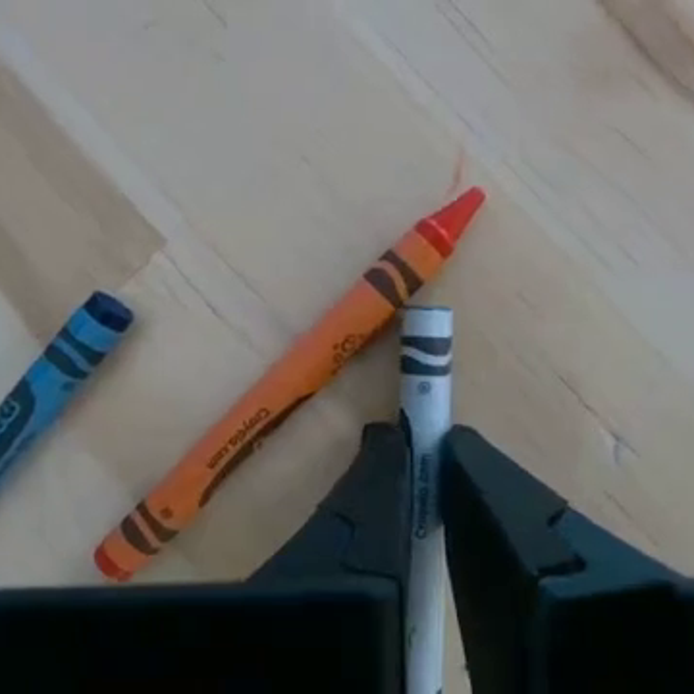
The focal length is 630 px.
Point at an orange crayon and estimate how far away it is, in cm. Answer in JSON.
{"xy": [292, 388], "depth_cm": 10.7}
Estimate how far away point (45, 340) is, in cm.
11.5
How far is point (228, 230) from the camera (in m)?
0.11
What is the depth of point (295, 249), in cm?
11.2
